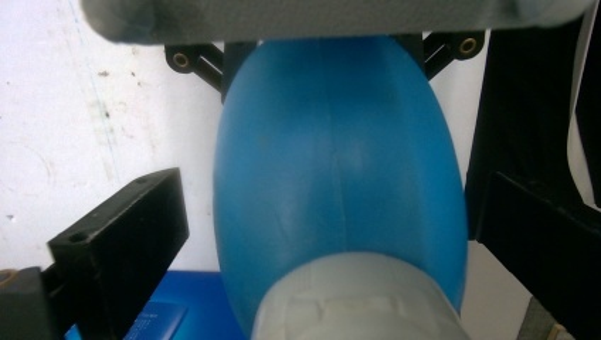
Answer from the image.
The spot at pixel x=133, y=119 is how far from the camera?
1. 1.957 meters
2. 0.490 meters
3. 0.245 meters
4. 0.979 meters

3

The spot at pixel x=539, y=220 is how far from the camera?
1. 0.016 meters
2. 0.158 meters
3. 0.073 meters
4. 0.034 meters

3

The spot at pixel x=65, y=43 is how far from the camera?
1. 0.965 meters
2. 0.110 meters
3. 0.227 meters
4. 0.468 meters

3

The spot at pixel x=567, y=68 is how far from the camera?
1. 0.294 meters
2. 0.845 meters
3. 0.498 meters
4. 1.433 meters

1

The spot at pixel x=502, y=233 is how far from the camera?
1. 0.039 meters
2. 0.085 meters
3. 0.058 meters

2

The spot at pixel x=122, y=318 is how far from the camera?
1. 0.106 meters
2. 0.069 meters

2

